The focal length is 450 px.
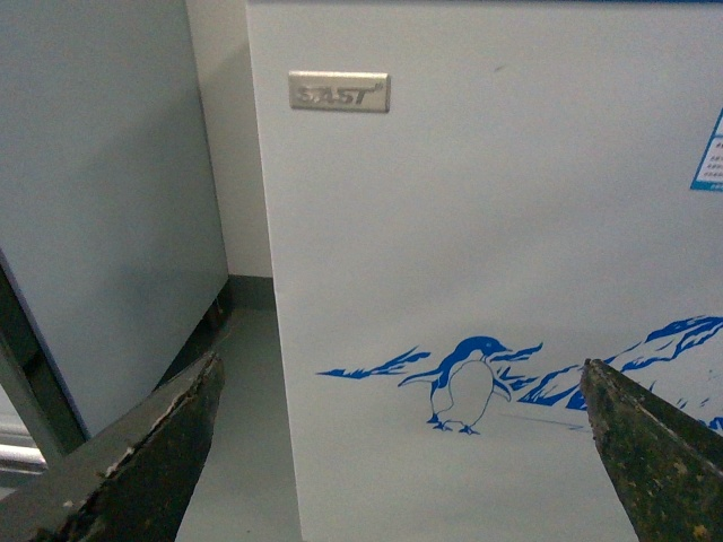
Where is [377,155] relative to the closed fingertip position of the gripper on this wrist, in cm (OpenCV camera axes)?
(0.2, -10.4, 20.3)

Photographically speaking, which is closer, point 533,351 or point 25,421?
point 533,351

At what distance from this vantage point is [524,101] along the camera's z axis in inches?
10.75

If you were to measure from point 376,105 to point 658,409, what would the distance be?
9.83 inches

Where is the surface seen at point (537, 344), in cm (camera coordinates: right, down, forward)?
(14.2, 5.5, 36.4)

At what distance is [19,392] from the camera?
565 millimetres

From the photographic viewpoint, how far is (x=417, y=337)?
1.243ft

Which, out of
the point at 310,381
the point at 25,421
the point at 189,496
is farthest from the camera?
the point at 25,421

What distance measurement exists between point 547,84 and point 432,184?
0.300 feet

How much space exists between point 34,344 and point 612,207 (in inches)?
25.64

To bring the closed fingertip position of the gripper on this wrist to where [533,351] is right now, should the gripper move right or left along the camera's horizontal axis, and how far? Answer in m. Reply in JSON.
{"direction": "right", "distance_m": 0.132}

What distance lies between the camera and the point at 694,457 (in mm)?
71

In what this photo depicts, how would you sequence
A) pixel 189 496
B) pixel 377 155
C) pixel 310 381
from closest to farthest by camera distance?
pixel 189 496
pixel 377 155
pixel 310 381

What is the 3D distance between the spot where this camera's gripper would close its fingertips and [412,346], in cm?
28.8

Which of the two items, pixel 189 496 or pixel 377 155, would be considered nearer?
pixel 189 496

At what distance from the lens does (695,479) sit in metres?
0.071

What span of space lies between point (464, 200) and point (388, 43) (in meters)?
0.112

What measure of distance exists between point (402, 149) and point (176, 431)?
0.255 meters

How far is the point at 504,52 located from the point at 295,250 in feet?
0.653

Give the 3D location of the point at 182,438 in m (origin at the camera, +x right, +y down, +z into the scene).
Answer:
(-0.032, 0.029, 0.081)

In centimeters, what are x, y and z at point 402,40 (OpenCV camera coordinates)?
(2.5, -14.1, 26.6)

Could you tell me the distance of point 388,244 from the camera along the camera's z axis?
1.113 ft

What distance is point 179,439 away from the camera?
80mm

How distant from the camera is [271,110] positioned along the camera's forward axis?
0.298 m

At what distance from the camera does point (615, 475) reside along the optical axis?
89mm

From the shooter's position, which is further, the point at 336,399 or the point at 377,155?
the point at 336,399

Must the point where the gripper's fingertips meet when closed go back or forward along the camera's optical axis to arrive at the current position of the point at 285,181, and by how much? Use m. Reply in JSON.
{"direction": "forward", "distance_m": 0.225}
